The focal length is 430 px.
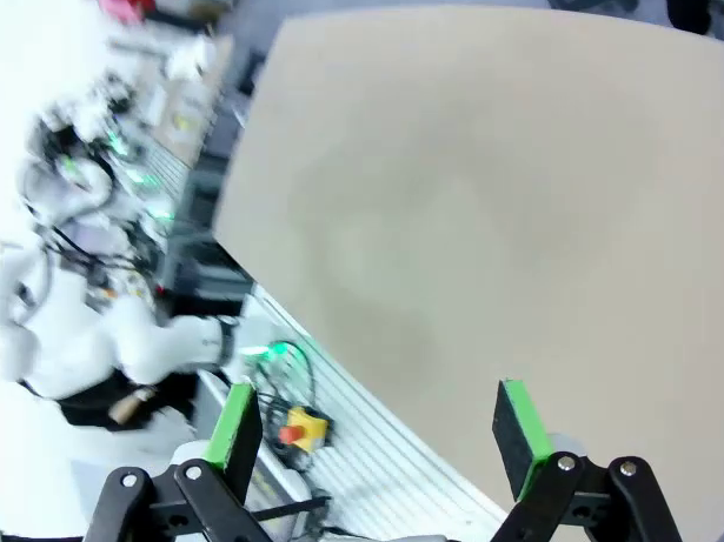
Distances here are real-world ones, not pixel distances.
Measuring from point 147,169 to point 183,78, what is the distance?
730mm

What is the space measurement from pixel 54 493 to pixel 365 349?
8.799 ft

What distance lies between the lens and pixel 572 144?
429mm

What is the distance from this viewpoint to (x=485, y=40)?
52.3 cm

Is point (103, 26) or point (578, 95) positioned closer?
point (578, 95)

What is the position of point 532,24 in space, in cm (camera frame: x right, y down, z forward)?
(22.5, -32.9, 46.9)

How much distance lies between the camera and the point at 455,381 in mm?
515

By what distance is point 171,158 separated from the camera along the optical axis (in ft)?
6.62

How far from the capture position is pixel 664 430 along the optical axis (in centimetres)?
32.2

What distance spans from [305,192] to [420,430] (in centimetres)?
48.1

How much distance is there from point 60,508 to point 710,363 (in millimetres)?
3086

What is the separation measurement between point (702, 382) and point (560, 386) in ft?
0.52

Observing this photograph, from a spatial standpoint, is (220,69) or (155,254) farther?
(155,254)

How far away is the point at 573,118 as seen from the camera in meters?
0.43

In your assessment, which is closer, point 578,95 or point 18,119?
point 578,95

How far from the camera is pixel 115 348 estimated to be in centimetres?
79.1

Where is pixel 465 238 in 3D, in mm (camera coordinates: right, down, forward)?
(131, -42, 527)

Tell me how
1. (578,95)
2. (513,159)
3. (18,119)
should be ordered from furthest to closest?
(18,119)
(513,159)
(578,95)

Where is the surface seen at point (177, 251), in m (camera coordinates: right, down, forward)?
(-0.888, -0.098, 1.923)

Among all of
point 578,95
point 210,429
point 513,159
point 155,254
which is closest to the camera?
point 578,95

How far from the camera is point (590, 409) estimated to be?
0.39 metres

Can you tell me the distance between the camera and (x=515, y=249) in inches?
18.66

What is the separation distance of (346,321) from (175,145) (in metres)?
1.62
